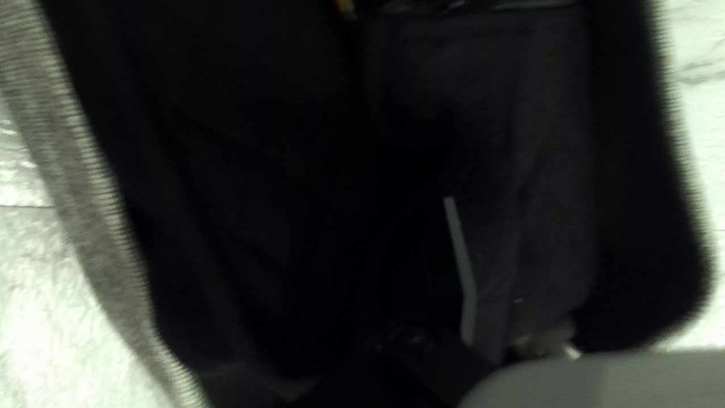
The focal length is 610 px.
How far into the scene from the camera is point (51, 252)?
276mm

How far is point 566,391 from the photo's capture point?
2.82 inches

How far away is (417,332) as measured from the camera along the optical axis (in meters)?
0.102

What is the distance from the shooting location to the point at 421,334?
3.99 inches

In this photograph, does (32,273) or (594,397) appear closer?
(594,397)

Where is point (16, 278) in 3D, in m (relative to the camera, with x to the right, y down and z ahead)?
(-0.154, 0.033, 0.273)

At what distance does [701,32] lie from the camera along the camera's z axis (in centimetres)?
35.1

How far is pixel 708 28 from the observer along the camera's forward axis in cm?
35.2

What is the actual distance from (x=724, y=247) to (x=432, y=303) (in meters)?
0.338

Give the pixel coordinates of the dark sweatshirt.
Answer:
[488,84]

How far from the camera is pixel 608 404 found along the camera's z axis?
2.73 inches

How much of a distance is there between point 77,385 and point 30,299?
4.6 cm

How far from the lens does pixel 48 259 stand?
27.6 centimetres

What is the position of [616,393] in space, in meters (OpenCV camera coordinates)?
(0.030, 0.022, 0.071)

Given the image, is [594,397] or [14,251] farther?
[14,251]

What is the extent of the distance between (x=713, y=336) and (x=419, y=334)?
1.175ft

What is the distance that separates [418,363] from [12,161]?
0.239 m
